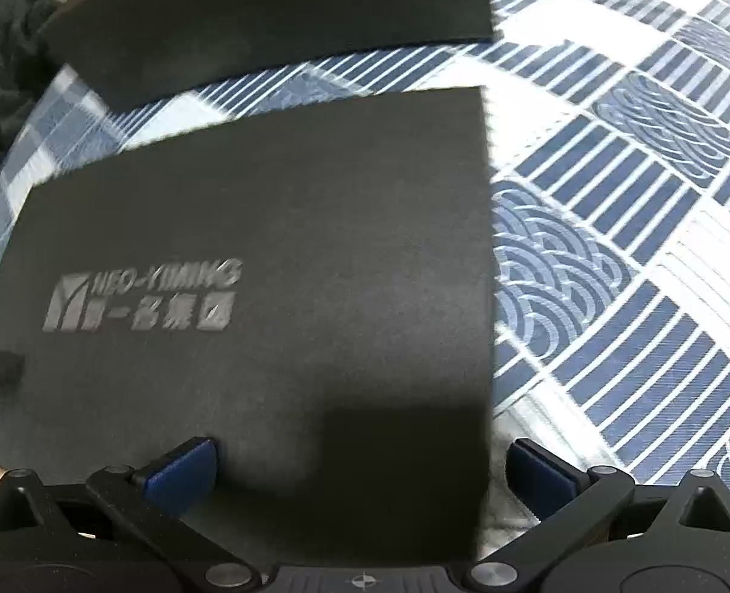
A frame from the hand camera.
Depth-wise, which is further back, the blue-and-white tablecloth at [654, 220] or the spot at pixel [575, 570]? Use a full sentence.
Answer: Comparing the blue-and-white tablecloth at [654, 220] with the spot at pixel [575, 570], the object at greater depth is the blue-and-white tablecloth at [654, 220].
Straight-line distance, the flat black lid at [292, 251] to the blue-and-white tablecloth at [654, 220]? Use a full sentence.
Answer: The distance separating the flat black lid at [292, 251] and the blue-and-white tablecloth at [654, 220] is roughly 0.166 meters.
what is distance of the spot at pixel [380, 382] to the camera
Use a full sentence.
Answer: The spot at pixel [380, 382] lies at roughly 0.134 meters from the camera.
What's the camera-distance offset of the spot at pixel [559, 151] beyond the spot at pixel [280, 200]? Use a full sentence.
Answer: Relative to the camera, the spot at pixel [559, 151] is deeper than the spot at pixel [280, 200] by 0.040 meters.
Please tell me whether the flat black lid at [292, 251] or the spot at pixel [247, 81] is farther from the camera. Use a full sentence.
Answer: Of the flat black lid at [292, 251] and the spot at pixel [247, 81], the one farther from the camera is the spot at pixel [247, 81].
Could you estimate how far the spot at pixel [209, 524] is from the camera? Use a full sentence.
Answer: The spot at pixel [209, 524] lies at roughly 0.129 meters from the camera.
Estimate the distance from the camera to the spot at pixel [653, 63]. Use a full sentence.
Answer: Relative to the camera, the spot at pixel [653, 63] sits at a depth of 0.221 meters.
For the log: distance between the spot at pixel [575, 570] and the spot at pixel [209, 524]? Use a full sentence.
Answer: In the real scene, the spot at pixel [575, 570] and the spot at pixel [209, 524] are separated by 0.120 meters, point to point.
